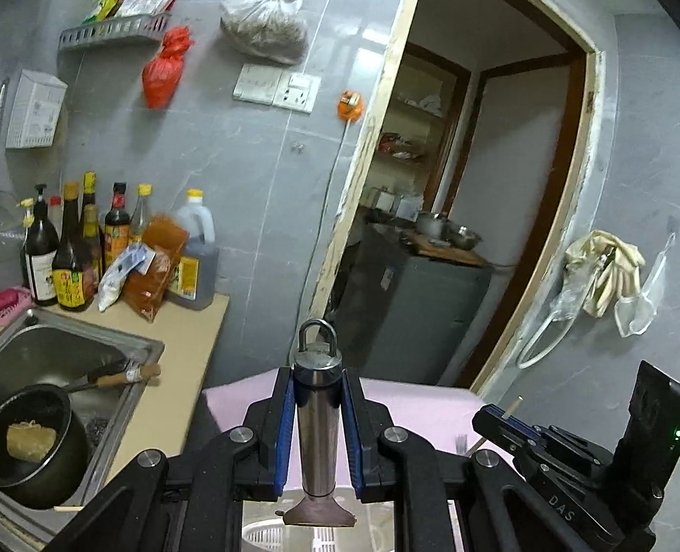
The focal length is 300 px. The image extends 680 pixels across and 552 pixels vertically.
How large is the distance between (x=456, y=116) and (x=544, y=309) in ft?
4.784

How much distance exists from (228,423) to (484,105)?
206.4 cm

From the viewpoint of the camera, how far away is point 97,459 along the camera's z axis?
0.233 metres

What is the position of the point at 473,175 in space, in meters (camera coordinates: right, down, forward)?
(0.806, -0.608, 1.626)

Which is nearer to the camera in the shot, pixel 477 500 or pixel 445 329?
pixel 477 500

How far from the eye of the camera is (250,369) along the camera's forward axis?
32.03 inches

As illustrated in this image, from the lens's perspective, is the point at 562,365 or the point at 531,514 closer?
the point at 531,514

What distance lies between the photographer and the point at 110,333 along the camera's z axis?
1.450ft

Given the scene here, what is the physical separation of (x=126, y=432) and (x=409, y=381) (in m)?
1.375

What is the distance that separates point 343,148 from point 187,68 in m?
0.403

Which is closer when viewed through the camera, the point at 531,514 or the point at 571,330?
the point at 531,514

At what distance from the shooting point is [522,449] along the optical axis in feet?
0.475

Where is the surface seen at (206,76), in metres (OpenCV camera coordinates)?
(-0.274, -0.441, 0.504)

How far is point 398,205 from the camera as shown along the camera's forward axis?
6.376 feet

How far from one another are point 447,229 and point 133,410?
1420mm

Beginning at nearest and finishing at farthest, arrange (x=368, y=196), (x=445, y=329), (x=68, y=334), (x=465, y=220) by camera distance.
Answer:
(x=68, y=334) < (x=445, y=329) < (x=465, y=220) < (x=368, y=196)

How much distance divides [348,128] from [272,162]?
7.18 inches

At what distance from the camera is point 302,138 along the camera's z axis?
0.602m

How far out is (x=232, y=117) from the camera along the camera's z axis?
1.824ft

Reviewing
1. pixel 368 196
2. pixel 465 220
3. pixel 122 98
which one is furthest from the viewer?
pixel 368 196

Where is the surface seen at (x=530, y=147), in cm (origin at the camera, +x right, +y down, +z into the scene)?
(91.8, -63.2, 115.3)

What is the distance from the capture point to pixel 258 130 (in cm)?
57.7

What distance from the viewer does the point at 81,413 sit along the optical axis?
325 mm
